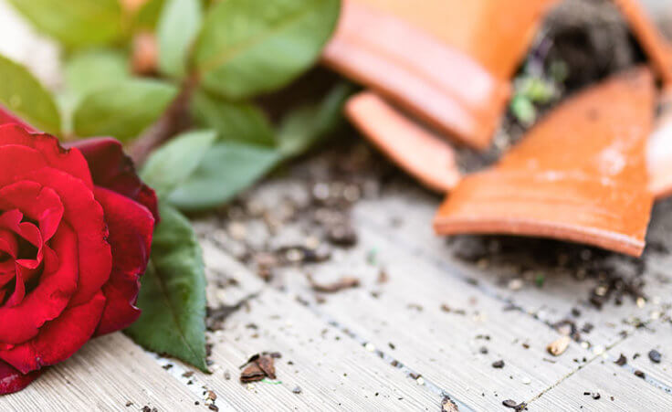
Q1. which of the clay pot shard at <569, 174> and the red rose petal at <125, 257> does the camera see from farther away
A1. The clay pot shard, it's more distant.

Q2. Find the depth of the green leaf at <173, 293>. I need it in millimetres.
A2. The camera is 302 millimetres from the green leaf at <173, 293>.

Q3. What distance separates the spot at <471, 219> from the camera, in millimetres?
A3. Maybe 333 millimetres.

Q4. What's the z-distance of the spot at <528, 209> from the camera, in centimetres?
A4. Looks like 32.9 centimetres.

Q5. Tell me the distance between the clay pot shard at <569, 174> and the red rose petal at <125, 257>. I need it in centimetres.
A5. Approximately 16.3 centimetres.

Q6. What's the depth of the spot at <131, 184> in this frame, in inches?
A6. 11.3 inches.

